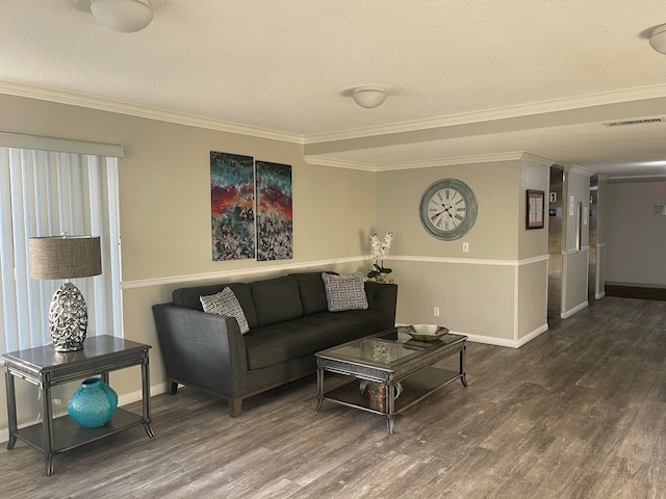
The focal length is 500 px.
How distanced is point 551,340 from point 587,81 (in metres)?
3.56

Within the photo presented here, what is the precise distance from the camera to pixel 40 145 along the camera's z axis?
10.9 feet

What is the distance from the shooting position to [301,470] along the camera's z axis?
292 cm

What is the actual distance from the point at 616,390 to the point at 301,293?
2937 mm

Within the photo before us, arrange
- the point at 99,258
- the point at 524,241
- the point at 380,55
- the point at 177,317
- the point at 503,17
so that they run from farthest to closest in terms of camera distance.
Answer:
1. the point at 524,241
2. the point at 177,317
3. the point at 99,258
4. the point at 380,55
5. the point at 503,17

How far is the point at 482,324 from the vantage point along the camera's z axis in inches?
230

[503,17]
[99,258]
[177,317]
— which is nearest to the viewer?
[503,17]

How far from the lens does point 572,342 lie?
5.78 meters

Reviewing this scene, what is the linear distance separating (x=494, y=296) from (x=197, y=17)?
4566 millimetres

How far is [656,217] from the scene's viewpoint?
10.1 metres

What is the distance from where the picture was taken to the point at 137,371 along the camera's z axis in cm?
402

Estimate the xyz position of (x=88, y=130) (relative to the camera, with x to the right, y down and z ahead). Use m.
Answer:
(-1.80, -0.88, 3.67)

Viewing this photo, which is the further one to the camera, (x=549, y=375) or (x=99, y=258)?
(x=549, y=375)

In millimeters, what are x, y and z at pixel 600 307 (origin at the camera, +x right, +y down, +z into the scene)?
(4336, 935, 8031)

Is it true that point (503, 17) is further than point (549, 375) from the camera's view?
No

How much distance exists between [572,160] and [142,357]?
17.9 ft

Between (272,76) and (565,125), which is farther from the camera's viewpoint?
(565,125)

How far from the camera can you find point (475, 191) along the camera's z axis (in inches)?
228

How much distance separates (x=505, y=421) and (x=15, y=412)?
3290 millimetres

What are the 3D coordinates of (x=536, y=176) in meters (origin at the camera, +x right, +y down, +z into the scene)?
(2.42, -0.87, 5.91)

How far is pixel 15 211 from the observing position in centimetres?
329

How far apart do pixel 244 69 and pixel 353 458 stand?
8.08 ft

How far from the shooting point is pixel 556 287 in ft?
23.4
